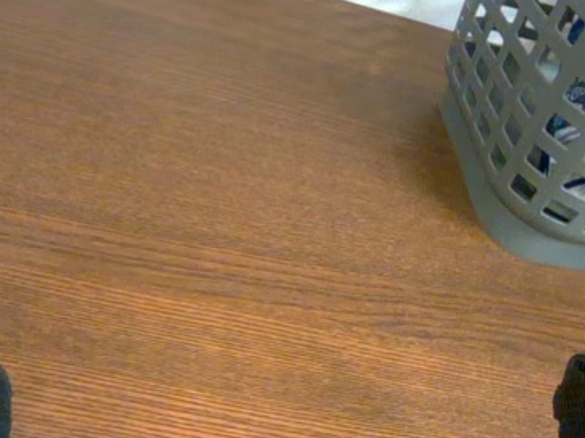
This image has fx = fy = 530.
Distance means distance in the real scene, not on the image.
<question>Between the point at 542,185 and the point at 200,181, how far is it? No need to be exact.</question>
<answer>8 inches.</answer>
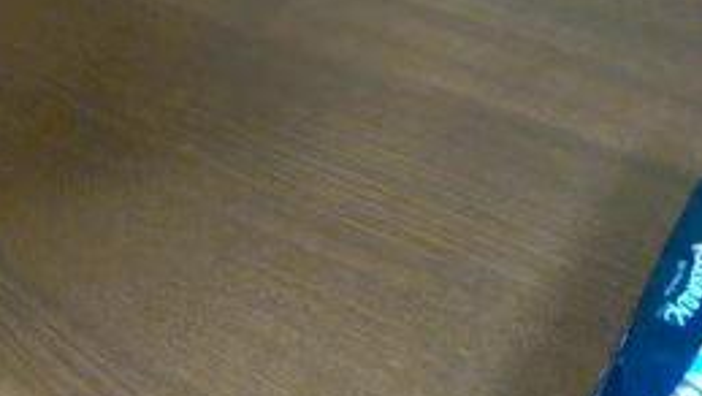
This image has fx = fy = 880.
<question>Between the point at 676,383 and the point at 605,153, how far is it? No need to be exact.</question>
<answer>7 inches.</answer>
